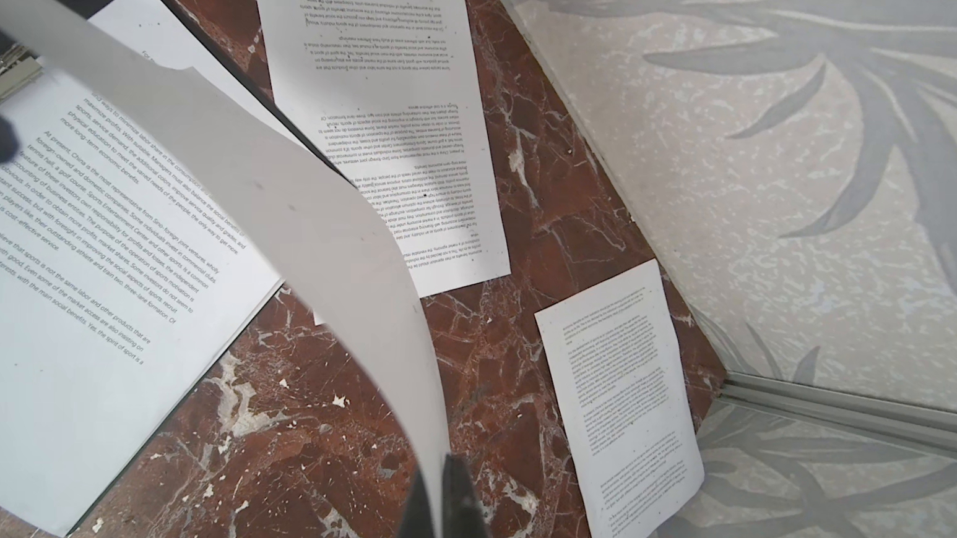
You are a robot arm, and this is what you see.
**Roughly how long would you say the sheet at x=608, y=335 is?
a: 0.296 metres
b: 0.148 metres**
a

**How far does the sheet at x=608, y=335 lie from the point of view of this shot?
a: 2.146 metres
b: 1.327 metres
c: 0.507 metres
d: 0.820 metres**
c

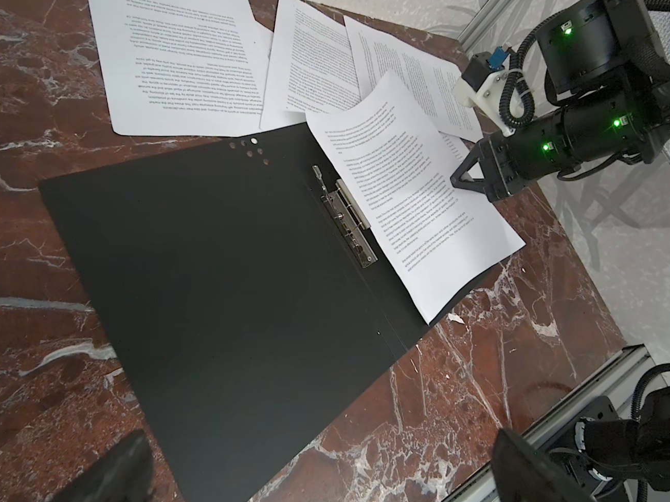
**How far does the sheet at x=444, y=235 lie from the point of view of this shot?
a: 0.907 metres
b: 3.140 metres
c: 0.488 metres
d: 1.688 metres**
c

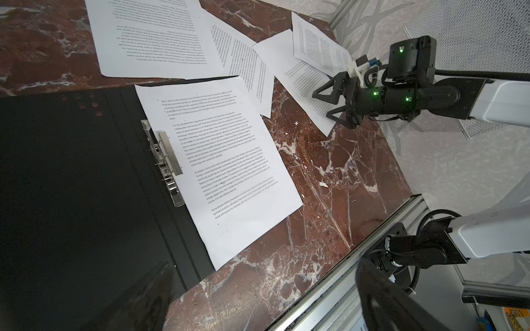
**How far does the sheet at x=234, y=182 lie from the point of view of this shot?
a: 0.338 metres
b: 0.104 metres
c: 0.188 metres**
a

